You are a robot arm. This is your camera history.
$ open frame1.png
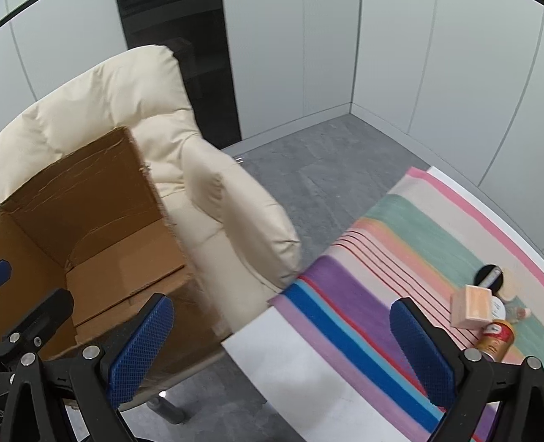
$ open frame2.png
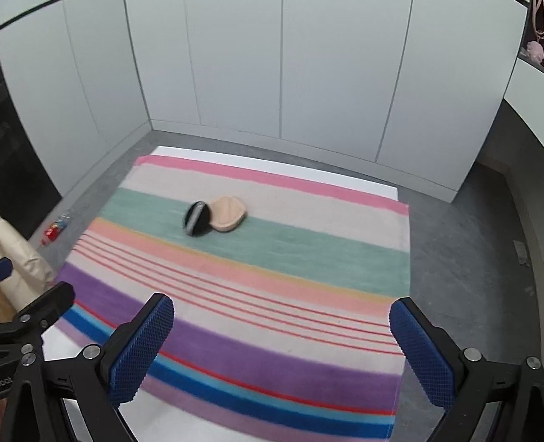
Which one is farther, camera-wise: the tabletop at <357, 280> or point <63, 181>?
Between the tabletop at <357, 280> and point <63, 181>, the one lying at greater depth is point <63, 181>.
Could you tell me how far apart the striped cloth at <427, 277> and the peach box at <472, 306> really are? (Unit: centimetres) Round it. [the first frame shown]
The distance of the striped cloth at <427, 277> from the peach box at <472, 306> is about 9 cm.
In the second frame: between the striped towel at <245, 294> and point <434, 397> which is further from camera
In terms of distance to the camera, between the striped towel at <245, 294> and point <434, 397> the larger belongs to the striped towel at <245, 294>.
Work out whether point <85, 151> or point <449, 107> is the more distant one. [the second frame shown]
Seen from the camera, of point <85, 151> and point <449, 107> the further one is point <85, 151>.
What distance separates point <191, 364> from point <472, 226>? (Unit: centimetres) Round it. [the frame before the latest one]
The direct distance between point <191, 364> and point <472, 226> works out to 54 cm.
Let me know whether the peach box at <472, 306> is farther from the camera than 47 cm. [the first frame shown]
nope
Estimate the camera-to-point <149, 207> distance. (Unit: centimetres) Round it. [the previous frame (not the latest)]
Seen from the camera, point <149, 207> lies at a depth of 46 cm.
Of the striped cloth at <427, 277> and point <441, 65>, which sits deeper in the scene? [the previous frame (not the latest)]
Of the striped cloth at <427, 277> and point <441, 65>, the one farther from the camera is point <441, 65>.
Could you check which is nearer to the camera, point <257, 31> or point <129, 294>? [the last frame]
For point <257, 31> versus point <129, 294>, closer to the camera is point <129, 294>.
